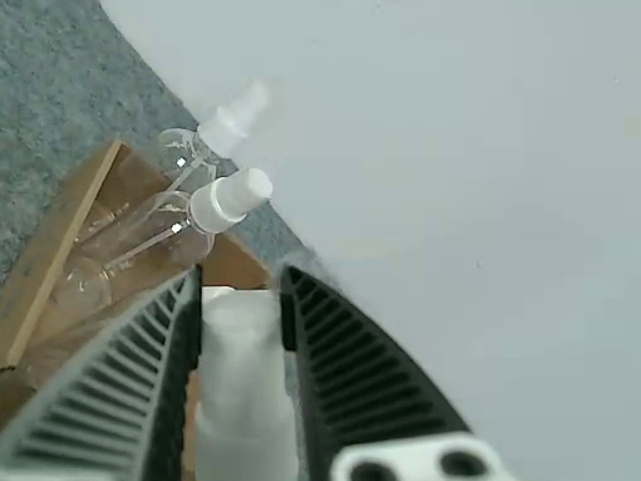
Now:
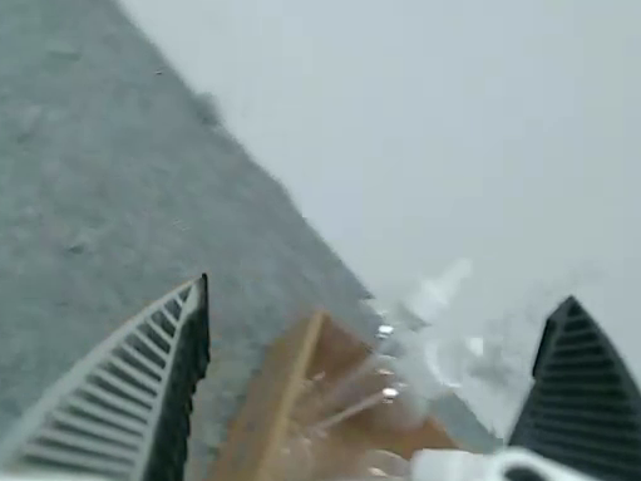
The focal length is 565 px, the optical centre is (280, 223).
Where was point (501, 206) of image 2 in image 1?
[335, 29]
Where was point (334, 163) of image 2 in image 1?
out of view
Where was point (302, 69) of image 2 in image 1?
out of view
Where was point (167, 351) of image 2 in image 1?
on the gripper
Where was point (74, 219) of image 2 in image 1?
out of view
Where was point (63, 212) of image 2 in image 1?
out of view
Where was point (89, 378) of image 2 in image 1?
on the gripper
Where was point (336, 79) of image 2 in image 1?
out of view
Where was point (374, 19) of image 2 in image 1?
out of view
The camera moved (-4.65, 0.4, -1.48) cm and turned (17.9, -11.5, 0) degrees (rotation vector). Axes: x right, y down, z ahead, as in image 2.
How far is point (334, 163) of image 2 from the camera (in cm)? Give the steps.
Match in image 1: out of view, so can't triangulate
Estimated depth ≈ 51.7 cm
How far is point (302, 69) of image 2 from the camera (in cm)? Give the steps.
Match in image 1: out of view, so can't triangulate
Estimated depth ≈ 50.2 cm
